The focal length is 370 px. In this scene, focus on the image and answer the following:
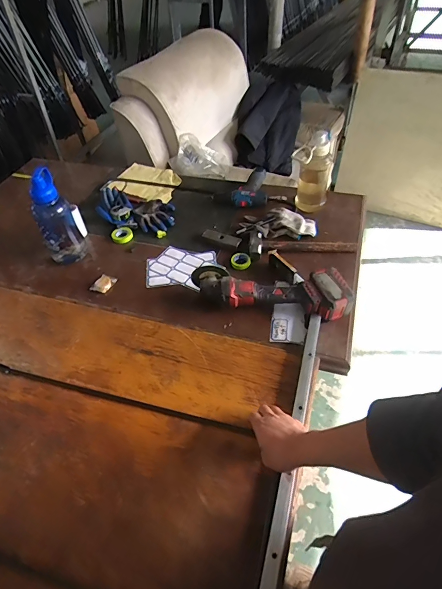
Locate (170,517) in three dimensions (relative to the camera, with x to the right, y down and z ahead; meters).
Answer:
(-0.091, 0.401, 0.659)

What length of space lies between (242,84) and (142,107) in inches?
34.80

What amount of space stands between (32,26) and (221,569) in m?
2.773

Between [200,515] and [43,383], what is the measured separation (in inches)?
18.39

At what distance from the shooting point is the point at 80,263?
3.706 feet

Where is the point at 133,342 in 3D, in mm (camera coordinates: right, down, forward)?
(-217, 120, 915)

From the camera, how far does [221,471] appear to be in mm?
701

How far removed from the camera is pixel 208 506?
2.175ft

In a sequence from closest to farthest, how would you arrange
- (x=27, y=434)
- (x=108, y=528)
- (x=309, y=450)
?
(x=309, y=450), (x=108, y=528), (x=27, y=434)

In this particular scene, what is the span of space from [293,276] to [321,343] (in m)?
0.211

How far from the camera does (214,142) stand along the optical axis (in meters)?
2.040

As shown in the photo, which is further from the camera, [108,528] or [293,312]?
[293,312]

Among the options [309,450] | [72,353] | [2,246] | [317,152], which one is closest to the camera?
[309,450]

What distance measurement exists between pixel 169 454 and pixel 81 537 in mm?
199

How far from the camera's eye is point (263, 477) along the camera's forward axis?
68.4 cm

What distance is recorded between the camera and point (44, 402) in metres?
0.831

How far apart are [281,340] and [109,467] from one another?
1.514ft

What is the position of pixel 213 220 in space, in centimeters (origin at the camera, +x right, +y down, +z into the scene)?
(-2.5, -24.8, 123.1)

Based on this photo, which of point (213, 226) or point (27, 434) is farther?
point (213, 226)

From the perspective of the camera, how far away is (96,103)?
2423 millimetres

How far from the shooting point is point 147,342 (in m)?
0.913

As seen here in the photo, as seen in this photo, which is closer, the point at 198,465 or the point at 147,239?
the point at 198,465

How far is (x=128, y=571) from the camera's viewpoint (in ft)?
2.014
